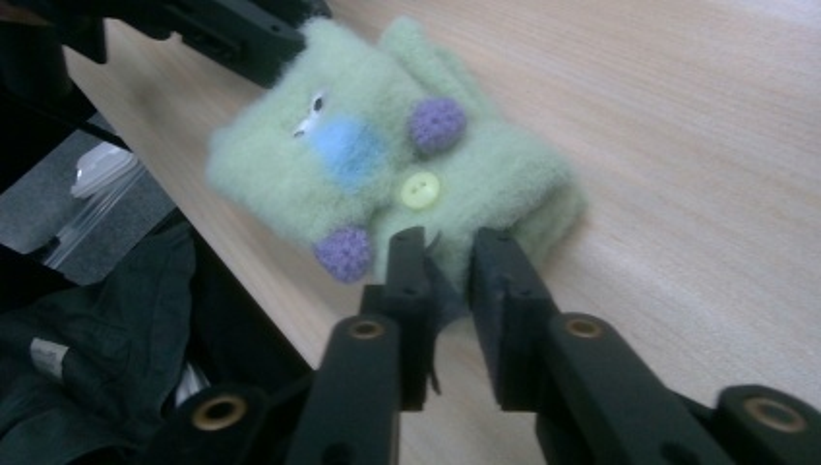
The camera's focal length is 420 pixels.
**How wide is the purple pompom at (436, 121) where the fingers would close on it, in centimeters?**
Something like 1.6 centimeters.

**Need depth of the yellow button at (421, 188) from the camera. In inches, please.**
Estimated at 4.5 inches.

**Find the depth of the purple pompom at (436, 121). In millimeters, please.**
It's 109 millimeters away.

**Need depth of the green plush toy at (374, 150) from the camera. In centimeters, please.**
Approximately 12.5 centimeters.

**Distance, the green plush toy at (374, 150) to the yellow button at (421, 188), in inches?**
Looks like 0.9 inches.

